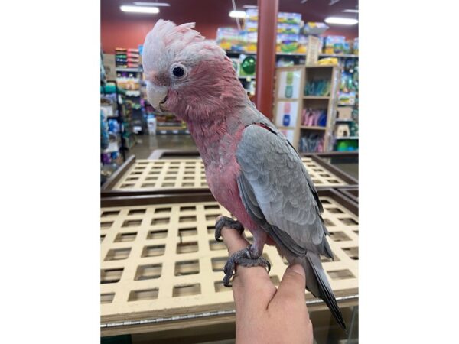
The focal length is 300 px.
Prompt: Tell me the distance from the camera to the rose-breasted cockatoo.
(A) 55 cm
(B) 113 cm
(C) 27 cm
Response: (C) 27 cm

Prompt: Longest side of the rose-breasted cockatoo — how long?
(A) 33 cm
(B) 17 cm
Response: (A) 33 cm

